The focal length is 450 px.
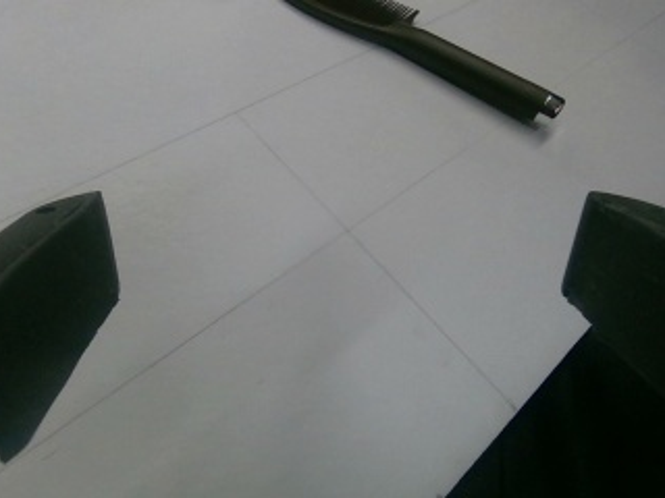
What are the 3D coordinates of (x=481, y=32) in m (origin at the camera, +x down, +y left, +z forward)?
(-0.154, -0.105, 0.322)

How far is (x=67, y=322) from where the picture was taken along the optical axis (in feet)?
0.232

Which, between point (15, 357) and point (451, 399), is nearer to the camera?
point (15, 357)

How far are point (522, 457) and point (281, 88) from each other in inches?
8.69

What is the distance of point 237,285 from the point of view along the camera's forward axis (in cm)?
19.6

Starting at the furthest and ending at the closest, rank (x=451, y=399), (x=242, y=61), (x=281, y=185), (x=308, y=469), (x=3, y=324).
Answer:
(x=242, y=61), (x=281, y=185), (x=451, y=399), (x=308, y=469), (x=3, y=324)

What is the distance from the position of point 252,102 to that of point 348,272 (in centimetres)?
11.4

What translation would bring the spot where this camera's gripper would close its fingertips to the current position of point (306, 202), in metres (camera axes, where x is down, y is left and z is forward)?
(-0.019, 0.013, 0.117)

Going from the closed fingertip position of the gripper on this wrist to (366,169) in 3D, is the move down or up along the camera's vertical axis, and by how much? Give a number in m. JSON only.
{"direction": "up", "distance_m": 0.038}

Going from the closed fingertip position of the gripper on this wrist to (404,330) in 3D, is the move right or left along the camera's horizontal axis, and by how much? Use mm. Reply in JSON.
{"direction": "right", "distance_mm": 32}

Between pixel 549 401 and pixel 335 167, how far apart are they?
0.489 feet

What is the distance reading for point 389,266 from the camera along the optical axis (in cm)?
21.6

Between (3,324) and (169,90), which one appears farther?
(169,90)

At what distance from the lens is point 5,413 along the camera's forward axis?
0.191ft

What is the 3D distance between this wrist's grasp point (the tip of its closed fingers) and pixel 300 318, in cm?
9.4

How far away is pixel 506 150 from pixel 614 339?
8.28 inches

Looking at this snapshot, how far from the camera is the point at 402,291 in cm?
21.1

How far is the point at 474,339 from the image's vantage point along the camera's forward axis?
206mm

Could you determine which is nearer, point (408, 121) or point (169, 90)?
point (169, 90)

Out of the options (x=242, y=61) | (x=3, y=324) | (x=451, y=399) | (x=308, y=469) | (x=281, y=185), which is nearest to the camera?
(x=3, y=324)

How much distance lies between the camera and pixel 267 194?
0.223 m

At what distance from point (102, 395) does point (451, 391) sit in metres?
0.139

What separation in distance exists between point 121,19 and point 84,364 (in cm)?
20.7

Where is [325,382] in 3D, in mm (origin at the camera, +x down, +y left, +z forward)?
(54, 3, 183)

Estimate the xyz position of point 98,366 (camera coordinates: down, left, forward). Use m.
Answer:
(0.045, 0.090, 0.169)

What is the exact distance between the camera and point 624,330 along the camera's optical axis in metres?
0.077

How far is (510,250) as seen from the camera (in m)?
0.234
